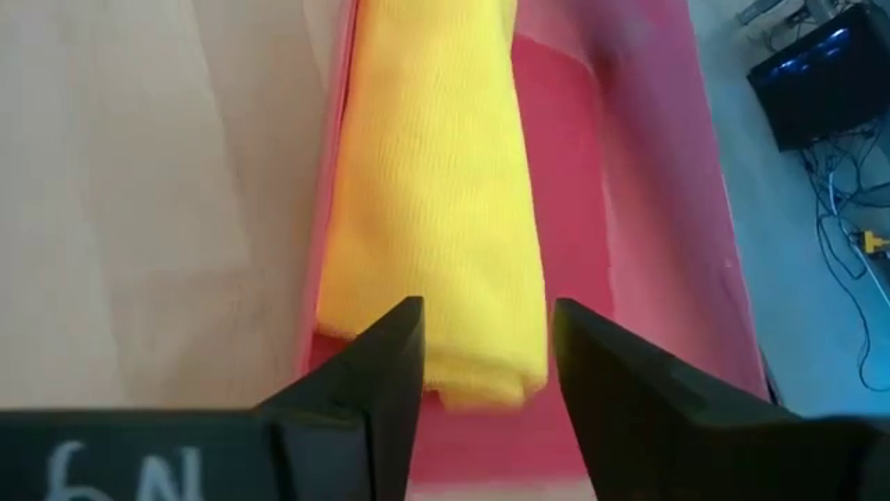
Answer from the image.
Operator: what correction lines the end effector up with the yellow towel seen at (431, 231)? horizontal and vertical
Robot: Left: 0.7 inches, up: 0.2 inches
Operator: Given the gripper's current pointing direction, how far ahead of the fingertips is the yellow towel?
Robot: 2.1 inches
